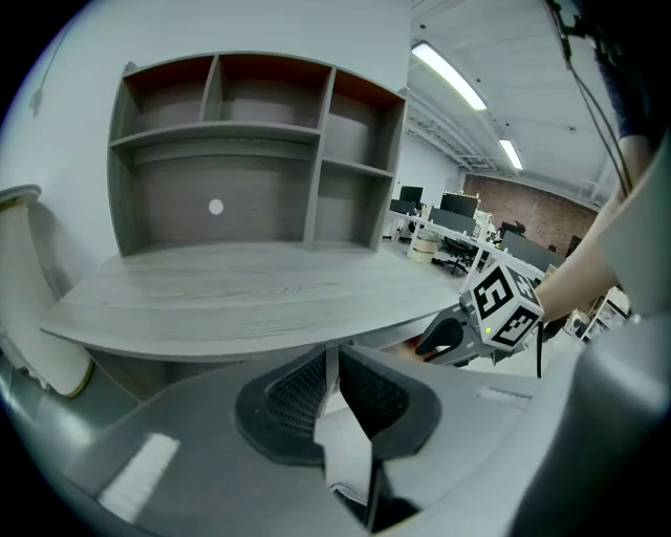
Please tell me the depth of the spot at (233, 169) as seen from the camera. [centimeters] 38.9 cm
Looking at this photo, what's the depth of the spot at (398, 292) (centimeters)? 33.3 cm
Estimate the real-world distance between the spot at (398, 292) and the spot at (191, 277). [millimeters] 450 mm
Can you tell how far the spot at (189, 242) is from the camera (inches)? 16.5 in
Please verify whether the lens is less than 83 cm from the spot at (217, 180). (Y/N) Y
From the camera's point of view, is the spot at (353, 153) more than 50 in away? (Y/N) N
